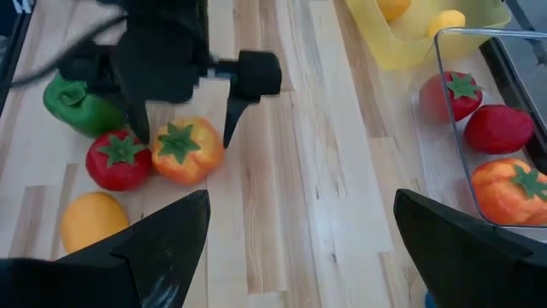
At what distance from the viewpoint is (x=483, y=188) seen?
0.31 m

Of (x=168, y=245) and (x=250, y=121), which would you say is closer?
(x=168, y=245)

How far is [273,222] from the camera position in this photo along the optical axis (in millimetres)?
332

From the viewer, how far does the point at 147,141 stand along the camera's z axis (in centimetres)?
29.7

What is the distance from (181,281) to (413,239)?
0.08 m

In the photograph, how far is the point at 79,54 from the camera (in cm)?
22.2

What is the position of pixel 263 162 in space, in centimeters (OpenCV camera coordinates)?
(-1.7, 0.8, 36.1)

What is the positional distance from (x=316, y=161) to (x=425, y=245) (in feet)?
0.92

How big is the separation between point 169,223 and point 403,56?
419mm

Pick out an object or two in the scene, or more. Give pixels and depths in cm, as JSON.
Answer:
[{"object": "orange-yellow pepper", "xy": [185, 150], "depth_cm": 29.8}]

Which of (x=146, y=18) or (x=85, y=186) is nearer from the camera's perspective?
(x=146, y=18)

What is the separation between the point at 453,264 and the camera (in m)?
0.07

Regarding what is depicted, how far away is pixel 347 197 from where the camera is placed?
347 mm

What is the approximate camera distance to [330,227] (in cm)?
33.3

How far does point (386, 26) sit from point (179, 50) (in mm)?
306

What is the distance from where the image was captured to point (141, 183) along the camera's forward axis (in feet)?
1.13

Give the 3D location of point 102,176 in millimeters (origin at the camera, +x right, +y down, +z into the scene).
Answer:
(-185, 21, 289)

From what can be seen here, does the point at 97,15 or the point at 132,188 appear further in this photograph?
the point at 97,15
